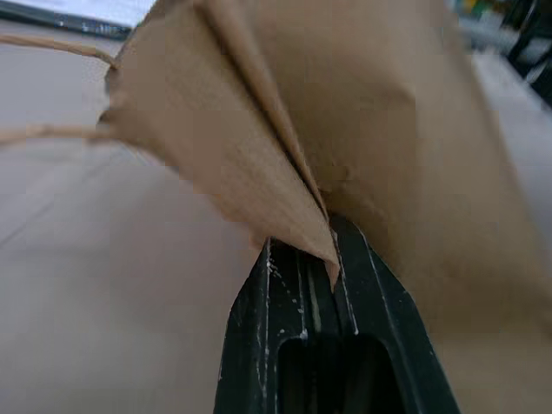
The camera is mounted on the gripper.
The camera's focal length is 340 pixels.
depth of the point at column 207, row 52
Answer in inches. 2.5 in
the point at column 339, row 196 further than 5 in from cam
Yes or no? no
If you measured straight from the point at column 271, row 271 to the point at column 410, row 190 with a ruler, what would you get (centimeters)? 5.0 cm
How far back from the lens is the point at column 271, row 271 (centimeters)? 6.4 cm
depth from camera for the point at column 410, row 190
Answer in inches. 3.6 in
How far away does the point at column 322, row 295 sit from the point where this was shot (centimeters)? 6.2 cm
